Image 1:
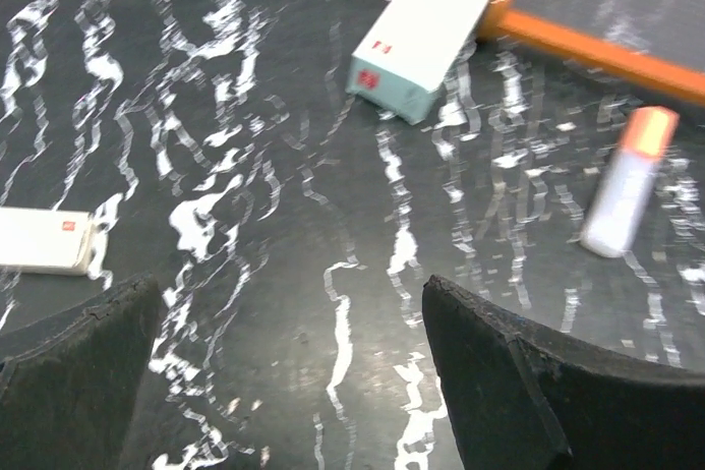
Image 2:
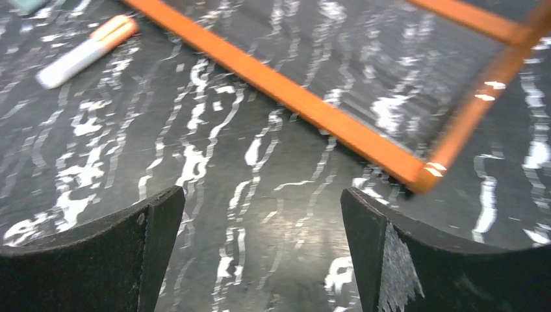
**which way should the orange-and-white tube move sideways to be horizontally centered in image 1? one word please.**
left

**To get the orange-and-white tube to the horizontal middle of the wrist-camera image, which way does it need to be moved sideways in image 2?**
right

